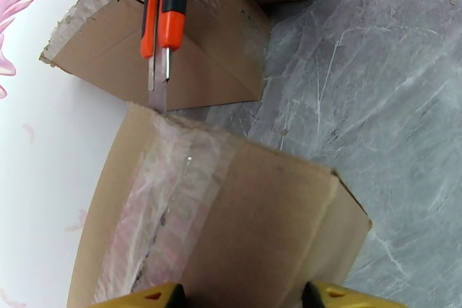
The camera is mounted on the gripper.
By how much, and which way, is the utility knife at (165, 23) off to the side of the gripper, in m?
0.045m left
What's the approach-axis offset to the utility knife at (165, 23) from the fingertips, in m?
around 0.083m
